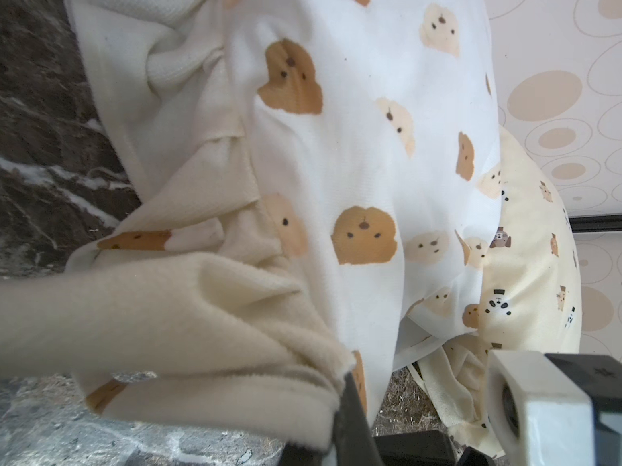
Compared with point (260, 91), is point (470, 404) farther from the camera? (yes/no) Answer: yes
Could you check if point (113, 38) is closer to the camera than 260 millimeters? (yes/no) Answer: yes
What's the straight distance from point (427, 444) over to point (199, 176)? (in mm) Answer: approx. 171 millimeters
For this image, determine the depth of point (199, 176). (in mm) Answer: approx. 115 millimeters
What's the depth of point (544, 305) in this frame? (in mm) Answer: approx. 320 millimeters
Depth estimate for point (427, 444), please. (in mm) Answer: approx. 142 millimeters
